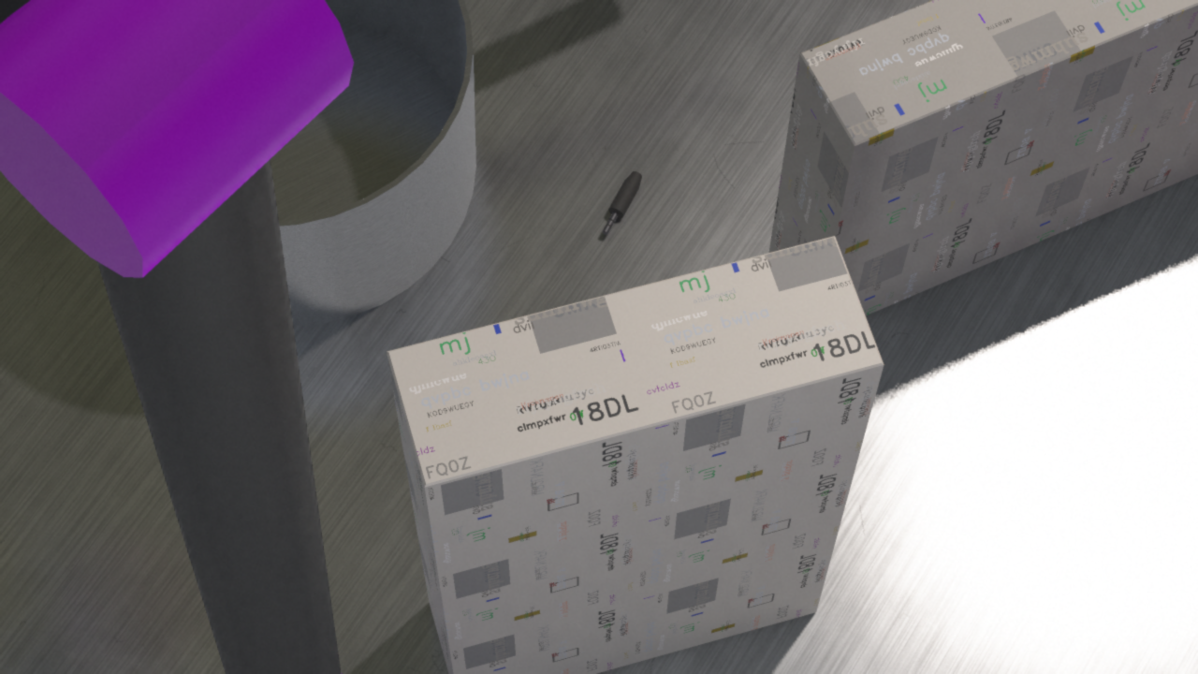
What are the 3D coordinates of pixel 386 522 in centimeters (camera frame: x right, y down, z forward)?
(-10.8, 9.4, 120.0)

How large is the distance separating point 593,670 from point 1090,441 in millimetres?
286

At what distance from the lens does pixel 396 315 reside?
4.103ft

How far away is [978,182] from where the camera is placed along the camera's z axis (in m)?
1.166

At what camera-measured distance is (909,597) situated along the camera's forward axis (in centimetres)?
118.4

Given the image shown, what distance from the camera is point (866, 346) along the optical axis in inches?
36.28

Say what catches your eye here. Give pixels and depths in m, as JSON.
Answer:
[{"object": "plug", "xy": [623, 199], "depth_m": 1.272}]

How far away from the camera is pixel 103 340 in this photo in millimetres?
1243

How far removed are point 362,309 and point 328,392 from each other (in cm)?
4.9

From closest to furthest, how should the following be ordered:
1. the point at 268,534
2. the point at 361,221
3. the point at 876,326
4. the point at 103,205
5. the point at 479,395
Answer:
the point at 103,205 < the point at 268,534 < the point at 479,395 < the point at 361,221 < the point at 876,326

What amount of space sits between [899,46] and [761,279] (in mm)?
206

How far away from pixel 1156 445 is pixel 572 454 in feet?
1.417

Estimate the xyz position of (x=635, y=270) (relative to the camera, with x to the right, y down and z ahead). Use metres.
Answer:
(0.020, -0.036, 1.264)

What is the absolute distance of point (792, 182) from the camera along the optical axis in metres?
1.177

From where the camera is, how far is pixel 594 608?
1.078m

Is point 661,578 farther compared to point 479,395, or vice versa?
point 661,578

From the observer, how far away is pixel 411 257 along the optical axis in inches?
48.49
